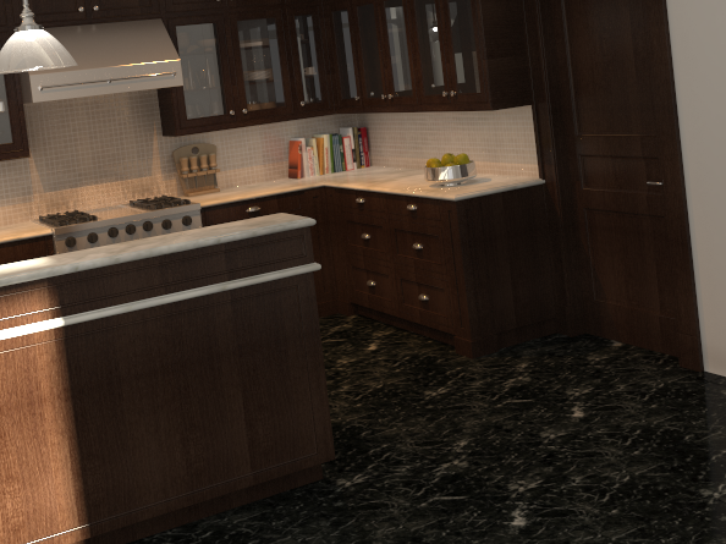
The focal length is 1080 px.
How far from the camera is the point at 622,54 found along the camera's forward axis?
5.49m

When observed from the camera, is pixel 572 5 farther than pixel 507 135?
No

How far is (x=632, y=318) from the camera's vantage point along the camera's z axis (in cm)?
587

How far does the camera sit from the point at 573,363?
18.9 ft

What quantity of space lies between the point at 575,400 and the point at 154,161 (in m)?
3.60

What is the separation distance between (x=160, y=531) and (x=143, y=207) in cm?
313

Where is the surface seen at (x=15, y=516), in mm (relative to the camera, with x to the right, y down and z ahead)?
(-1216, 841, 4047)

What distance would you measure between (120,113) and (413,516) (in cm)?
412

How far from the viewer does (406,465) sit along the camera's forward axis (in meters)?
4.70

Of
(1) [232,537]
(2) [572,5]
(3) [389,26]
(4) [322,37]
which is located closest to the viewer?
(1) [232,537]

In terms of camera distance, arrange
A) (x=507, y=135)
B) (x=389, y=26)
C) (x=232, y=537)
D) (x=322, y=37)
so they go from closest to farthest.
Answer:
(x=232, y=537)
(x=507, y=135)
(x=389, y=26)
(x=322, y=37)

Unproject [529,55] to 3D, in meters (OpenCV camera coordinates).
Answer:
(0.95, -1.23, 6.02)

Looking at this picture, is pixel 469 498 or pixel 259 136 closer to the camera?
pixel 469 498

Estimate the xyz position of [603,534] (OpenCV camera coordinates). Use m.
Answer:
(0.83, 0.89, 3.84)

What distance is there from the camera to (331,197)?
24.1ft

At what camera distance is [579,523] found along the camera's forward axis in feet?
12.9

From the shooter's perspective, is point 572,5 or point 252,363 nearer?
point 252,363

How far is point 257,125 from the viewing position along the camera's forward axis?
24.5 ft

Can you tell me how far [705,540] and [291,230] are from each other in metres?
1.90

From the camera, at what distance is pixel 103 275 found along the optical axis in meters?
4.06

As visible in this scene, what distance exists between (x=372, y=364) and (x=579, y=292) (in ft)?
4.11

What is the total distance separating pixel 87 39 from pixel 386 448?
11.2 feet

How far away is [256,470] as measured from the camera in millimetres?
4455
